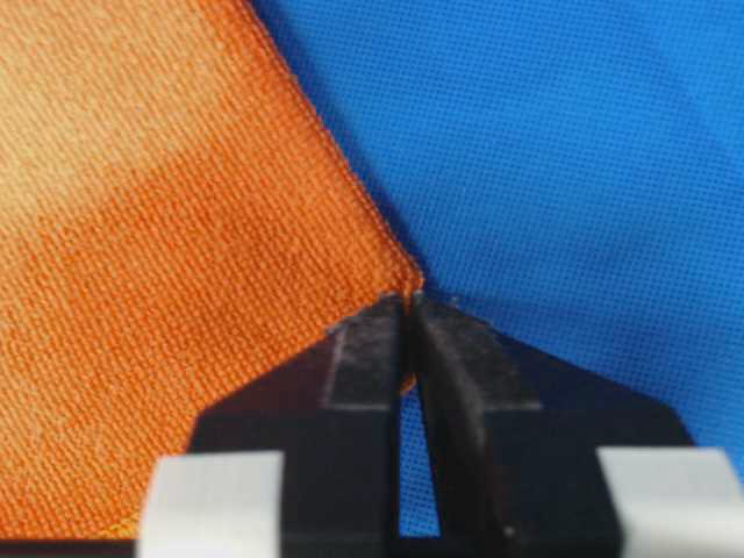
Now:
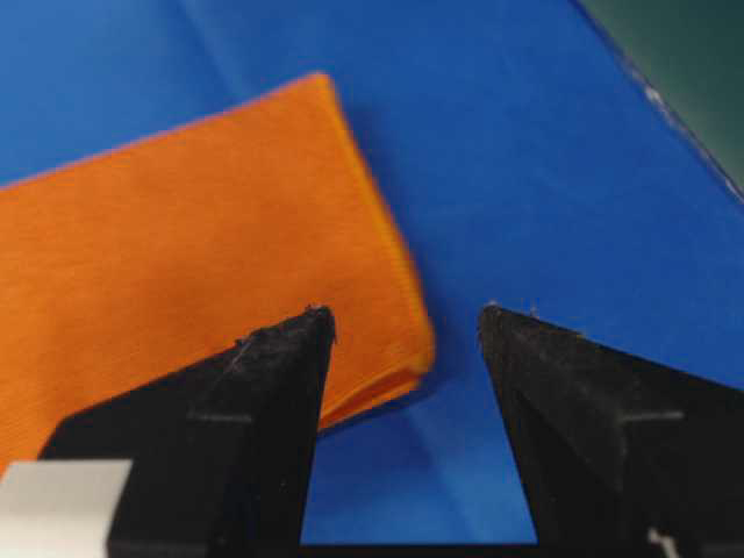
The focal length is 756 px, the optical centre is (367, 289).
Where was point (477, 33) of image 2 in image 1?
out of view
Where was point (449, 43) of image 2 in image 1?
out of view
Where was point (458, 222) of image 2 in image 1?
out of view
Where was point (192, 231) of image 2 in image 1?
out of view
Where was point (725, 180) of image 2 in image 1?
out of view
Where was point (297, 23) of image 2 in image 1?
out of view
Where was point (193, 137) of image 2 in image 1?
out of view
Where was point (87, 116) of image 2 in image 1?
out of view
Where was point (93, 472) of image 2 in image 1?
on the gripper
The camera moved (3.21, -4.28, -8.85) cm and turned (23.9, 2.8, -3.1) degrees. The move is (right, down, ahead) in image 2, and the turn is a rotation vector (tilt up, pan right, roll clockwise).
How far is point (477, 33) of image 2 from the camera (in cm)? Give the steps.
Same point in image 1: out of view, so can't triangulate
Estimated depth: about 36.0 cm
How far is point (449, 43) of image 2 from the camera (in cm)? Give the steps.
Same point in image 1: out of view, so can't triangulate
Estimated depth: about 35.8 cm
